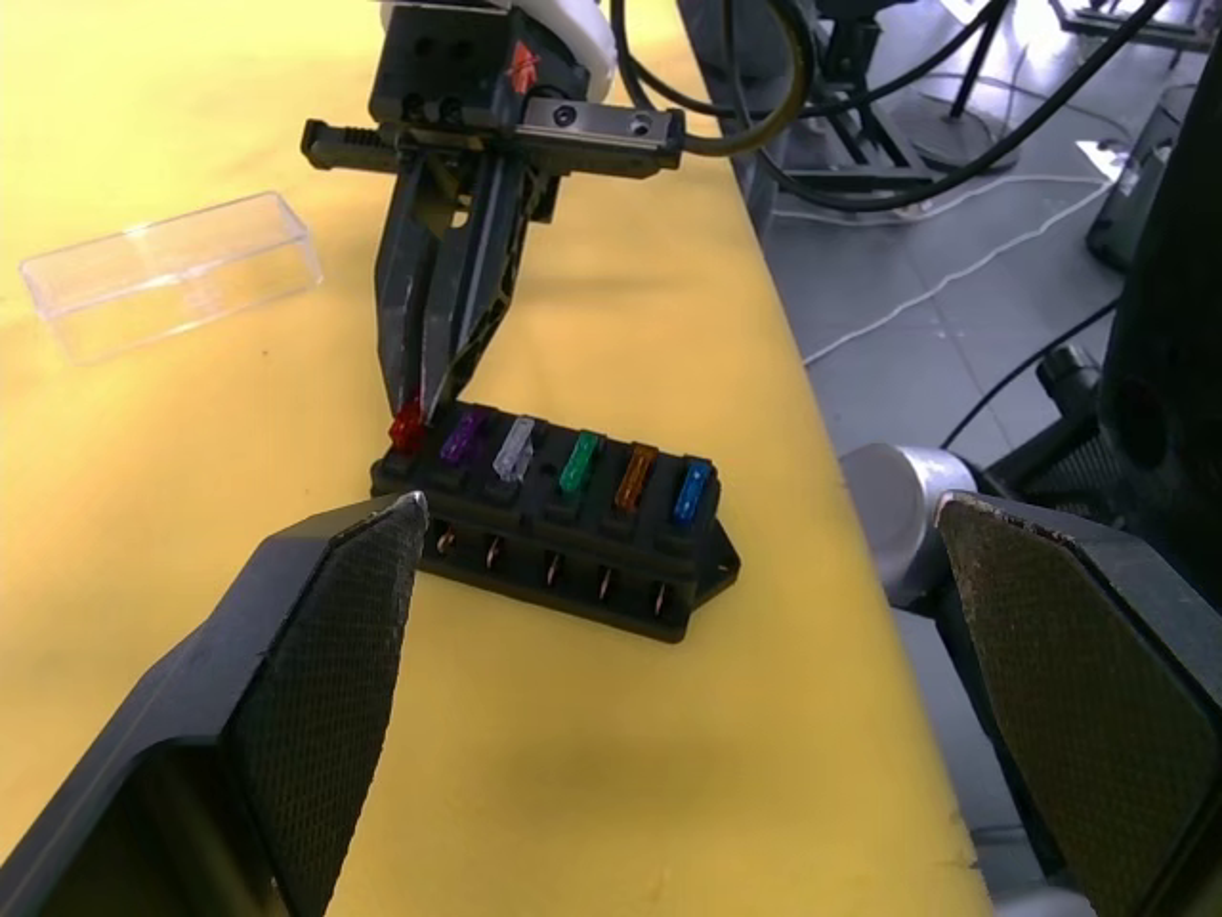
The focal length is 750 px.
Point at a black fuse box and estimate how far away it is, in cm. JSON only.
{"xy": [634, 572], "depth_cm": 19.0}
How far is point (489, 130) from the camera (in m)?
0.19
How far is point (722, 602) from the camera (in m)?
0.22
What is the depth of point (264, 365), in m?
0.27
